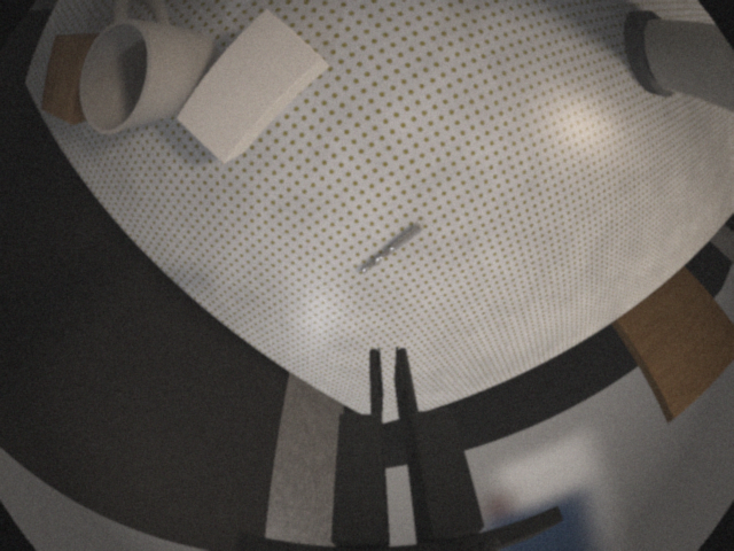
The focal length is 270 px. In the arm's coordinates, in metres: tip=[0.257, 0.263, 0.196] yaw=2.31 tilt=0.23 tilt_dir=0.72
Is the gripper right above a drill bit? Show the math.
Drill bit: pixel (393, 247)
Where the gripper would land: (377, 241)
Gap right in the image ≈ 0.014 m
Gap up in the image ≈ -0.001 m
Image right, in the arm's axes = (cos(yaw), sin(yaw)) = (cos(2.31), sin(2.31)) = (-0.674, 0.739)
Image up, in the arm's axes = (-sin(yaw), cos(yaw)) = (-0.739, -0.674)
Move = gap right × image right + gap up × image up = 0.014 × (-0.674, 0.739) + (-0.001) × (-0.739, -0.674) = (-0.009, 0.011) m
Goal = tip + move = (0.257, 0.263) + (-0.009, 0.011) = (0.248, 0.274) m
Length of the move = √((-0.009)² + 0.011²) = 0.014 m
Lined up (within 0.02 m)? 0.014 < 0.02, so yes
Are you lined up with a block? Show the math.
Block: pixel (250, 86)
Where the gripper would land: (377, 241)
Gap right in the image ≈ -0.075 m
Gap up in the image ≈ 0.128 m
Image right, in the arm's axes = (cos(yaw), sin(yaw)) = (cos(2.31), sin(2.31)) = (-0.674, 0.739)
Image up, in the arm's axes = (-sin(yaw), cos(yaw)) = (-0.739, -0.674)
Move = gap right × image right + gap up × image up = -0.075 × (-0.674, 0.739) + 0.128 × (-0.739, -0.674) = (-0.044, -0.142) m
Goal = tip + move = (0.257, 0.263) + (-0.044, -0.142) = (0.213, 0.121) m
Length of the move = √((-0.044)² + (-0.142)²) = 0.149 m
Lined up (within 0.02 m)? 0.149 ≥ 0.02, so no
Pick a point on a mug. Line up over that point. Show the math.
Mug: pixel (163, 70)
Where the gripper would land: (377, 241)
Gap right in the image ≈ -0.112 m
Gap up in the image ≈ 0.148 m
Image right, in the arm's axes = (cos(yaw), sin(yaw)) = (cos(2.31), sin(2.31)) = (-0.674, 0.739)
Image up, in the arm's axes = (-sin(yaw), cos(yaw)) = (-0.739, -0.674)
Move = gap right × image right + gap up × image up = -0.112 × (-0.674, 0.739) + 0.148 × (-0.739, -0.674) = (-0.034, -0.183) m
Goal = tip + move = (0.257, 0.263) + (-0.034, -0.183) = (0.223, 0.080) m
Length of the move = √((-0.034)² + (-0.183)²) = 0.186 m
Lined up before moving (within 0.02 m)? 0.186 ≥ 0.02, so no
